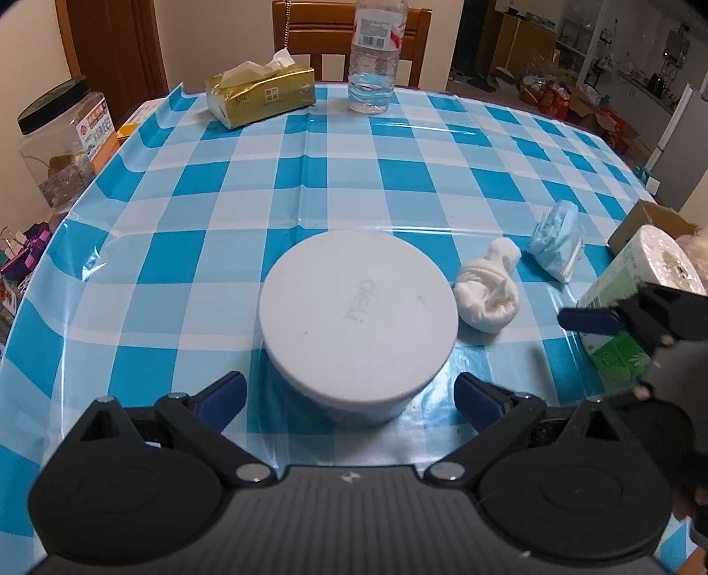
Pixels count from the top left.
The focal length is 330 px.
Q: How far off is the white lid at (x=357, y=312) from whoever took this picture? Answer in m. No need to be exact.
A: around 0.16 m
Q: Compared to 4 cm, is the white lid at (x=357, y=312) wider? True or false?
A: true
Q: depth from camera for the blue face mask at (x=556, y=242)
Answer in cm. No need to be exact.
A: around 26 cm
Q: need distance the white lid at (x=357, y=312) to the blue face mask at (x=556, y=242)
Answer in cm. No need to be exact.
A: around 22 cm
